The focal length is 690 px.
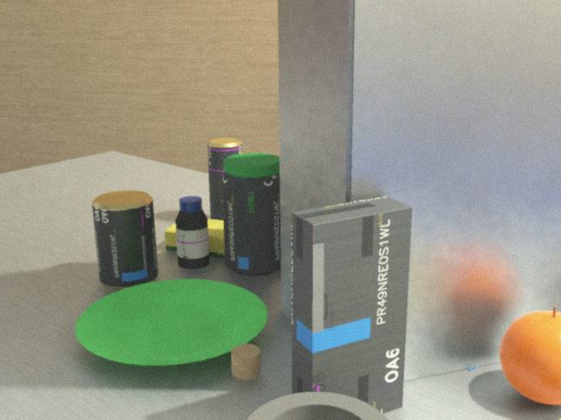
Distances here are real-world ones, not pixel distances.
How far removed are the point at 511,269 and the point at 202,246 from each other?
0.416 meters

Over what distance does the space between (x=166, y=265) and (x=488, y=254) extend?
0.456m

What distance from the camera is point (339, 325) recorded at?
54.7cm

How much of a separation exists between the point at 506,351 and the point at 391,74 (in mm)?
262

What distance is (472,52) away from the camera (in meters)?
0.567

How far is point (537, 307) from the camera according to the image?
669 mm

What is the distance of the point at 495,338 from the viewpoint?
66.4 cm

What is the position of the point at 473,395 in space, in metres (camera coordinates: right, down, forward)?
(0.175, 0.169, 0.621)

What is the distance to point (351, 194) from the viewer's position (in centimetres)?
57.0

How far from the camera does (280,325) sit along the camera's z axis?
2.479ft

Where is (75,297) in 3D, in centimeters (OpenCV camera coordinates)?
(-24.8, 10.7, 83.2)

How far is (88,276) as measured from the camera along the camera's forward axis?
896 millimetres

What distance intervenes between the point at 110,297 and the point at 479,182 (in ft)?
1.418

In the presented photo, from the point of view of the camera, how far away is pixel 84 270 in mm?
913

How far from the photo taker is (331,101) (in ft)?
1.904

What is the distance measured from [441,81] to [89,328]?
0.435 metres

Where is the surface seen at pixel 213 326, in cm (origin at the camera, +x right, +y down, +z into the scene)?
(-7.3, 12.7, 74.7)
